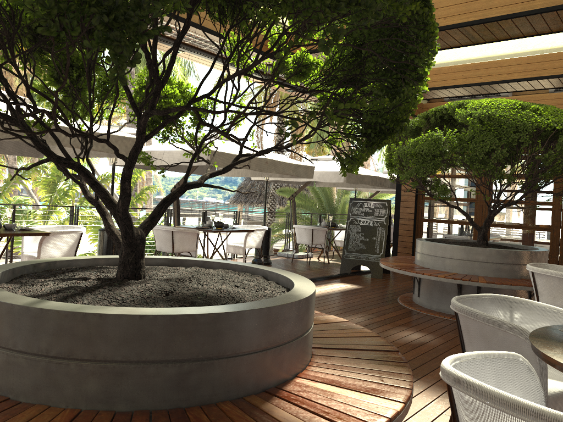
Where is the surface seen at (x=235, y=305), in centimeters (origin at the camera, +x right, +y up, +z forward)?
(-18, -40, 188)

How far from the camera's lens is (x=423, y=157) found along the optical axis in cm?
551

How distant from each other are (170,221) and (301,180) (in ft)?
8.66

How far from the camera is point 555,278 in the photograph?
450 cm

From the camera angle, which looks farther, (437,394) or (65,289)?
(437,394)

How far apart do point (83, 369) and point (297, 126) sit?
108 cm

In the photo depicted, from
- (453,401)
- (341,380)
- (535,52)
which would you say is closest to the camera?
(453,401)

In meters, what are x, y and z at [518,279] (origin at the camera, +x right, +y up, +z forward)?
(2.72, -0.89, 5.59)

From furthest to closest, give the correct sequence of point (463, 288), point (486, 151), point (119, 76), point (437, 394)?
point (463, 288)
point (486, 151)
point (437, 394)
point (119, 76)

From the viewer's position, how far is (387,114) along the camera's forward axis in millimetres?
2292

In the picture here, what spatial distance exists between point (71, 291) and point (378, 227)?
23.7 feet

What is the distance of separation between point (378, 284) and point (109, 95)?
18.5ft

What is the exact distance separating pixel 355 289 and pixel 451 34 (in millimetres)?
3948

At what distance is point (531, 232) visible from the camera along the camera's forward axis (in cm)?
864

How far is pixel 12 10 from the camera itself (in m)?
2.15

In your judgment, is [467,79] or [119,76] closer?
[119,76]

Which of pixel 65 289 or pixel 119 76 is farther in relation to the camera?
pixel 65 289

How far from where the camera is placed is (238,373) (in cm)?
181

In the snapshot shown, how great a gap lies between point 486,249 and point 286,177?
382 centimetres

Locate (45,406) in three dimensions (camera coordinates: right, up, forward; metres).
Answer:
(-0.79, -0.69, 1.64)

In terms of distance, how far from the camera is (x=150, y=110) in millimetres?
1842

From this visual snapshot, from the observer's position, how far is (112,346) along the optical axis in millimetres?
1645

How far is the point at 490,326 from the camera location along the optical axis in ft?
7.78
